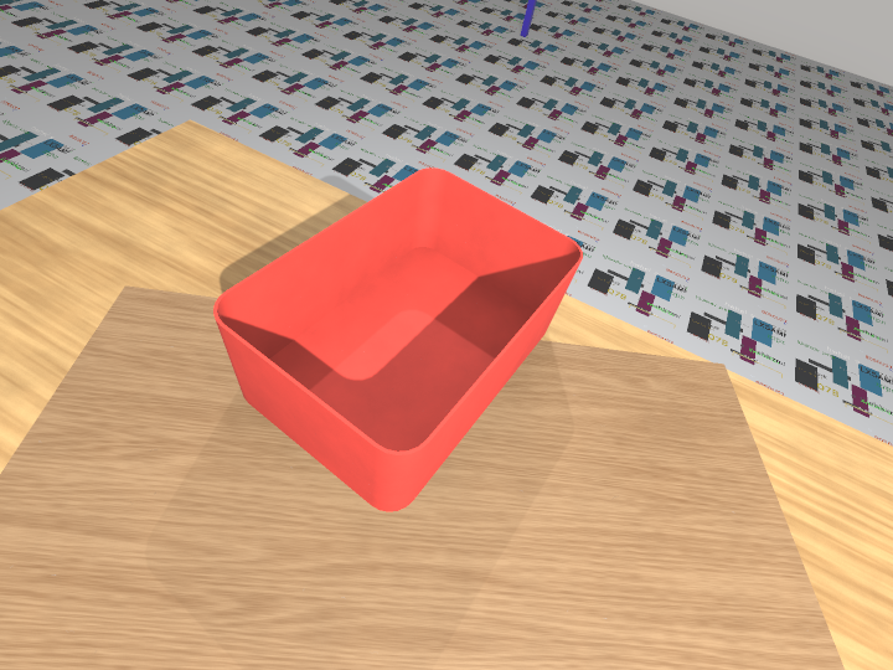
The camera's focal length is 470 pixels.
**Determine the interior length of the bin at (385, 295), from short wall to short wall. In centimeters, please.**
about 24.3 cm

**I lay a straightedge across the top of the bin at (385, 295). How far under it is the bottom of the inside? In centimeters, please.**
about 9.4 cm

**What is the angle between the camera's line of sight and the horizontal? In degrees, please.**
about 51 deg

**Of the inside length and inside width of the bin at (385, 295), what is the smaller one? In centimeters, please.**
about 16.4 cm

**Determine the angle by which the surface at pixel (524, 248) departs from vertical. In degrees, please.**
about 0 deg

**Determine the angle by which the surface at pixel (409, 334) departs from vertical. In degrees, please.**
about 90 deg

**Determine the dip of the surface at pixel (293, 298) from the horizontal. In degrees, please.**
about 90 deg

